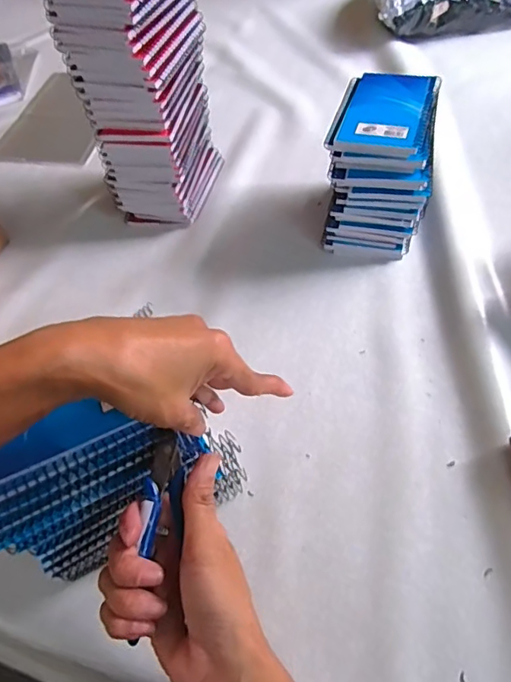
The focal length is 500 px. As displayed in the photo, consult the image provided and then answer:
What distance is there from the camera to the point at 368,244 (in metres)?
0.569

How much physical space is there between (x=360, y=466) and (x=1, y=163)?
0.719 metres

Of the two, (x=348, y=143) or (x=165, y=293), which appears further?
(x=165, y=293)

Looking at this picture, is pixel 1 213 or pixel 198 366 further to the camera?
pixel 1 213

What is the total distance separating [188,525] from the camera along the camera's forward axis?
0.299m

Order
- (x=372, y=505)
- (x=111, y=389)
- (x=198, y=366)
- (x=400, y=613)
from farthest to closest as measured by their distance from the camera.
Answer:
(x=372, y=505) > (x=400, y=613) > (x=198, y=366) > (x=111, y=389)

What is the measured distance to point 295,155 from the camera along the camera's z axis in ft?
2.344

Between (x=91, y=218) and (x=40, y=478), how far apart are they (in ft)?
1.491

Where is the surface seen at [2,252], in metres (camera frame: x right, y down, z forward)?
(-0.328, -0.115, 0.661)

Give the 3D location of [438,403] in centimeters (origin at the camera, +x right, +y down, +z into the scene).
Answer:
(17.4, 5.9, 46.2)

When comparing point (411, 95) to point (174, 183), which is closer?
point (411, 95)

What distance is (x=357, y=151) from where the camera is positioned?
1.591 ft

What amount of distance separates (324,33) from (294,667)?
998 mm

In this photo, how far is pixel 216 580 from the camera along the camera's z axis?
0.928 ft

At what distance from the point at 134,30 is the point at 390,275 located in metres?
0.355

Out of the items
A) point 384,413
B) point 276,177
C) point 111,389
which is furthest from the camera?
point 276,177

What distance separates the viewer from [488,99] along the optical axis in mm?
732

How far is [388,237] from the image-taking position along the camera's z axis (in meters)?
0.555

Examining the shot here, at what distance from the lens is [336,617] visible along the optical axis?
0.372 meters

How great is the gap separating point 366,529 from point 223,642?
169 mm

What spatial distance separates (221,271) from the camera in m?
0.597

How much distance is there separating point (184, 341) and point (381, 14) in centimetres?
82.6

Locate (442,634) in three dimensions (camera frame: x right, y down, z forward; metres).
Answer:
(0.136, 0.212, 0.355)
